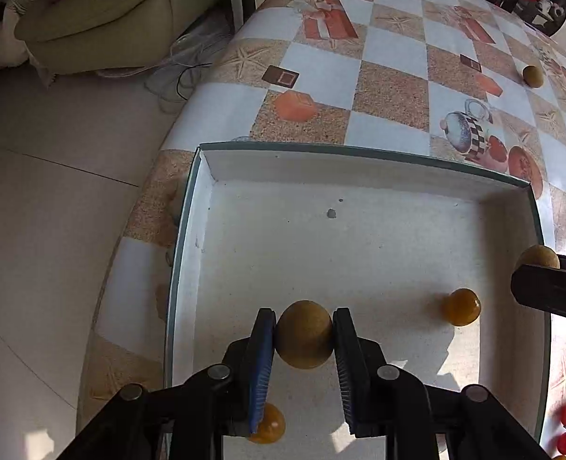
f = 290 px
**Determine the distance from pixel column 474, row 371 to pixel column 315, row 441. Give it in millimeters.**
Roughly 104 mm.

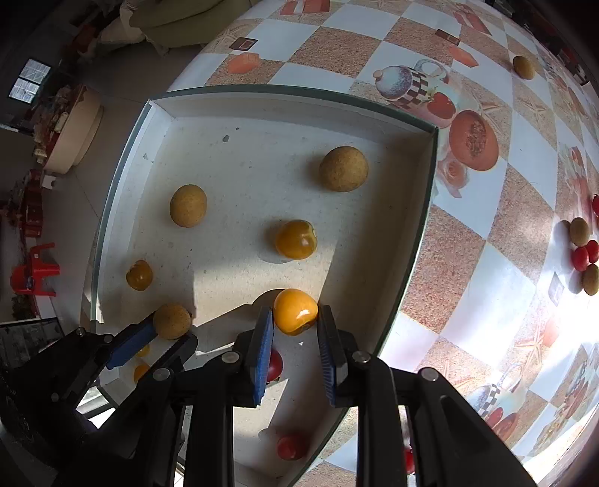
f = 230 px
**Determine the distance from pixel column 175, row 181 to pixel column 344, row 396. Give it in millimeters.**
Roughly 175 mm.

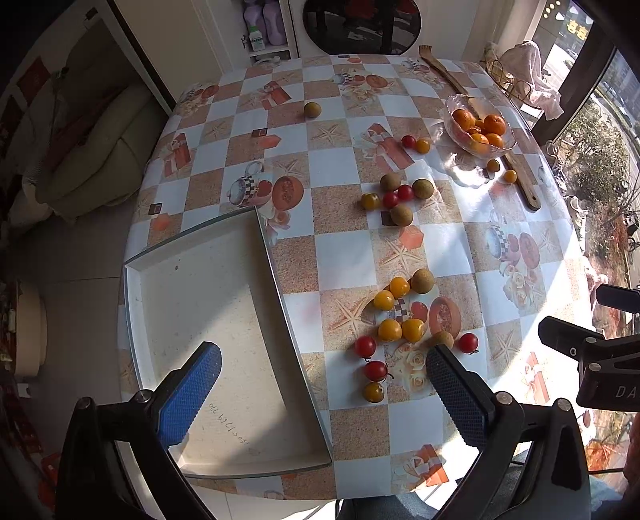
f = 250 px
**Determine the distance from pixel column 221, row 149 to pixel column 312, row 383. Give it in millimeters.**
Roughly 361 mm.

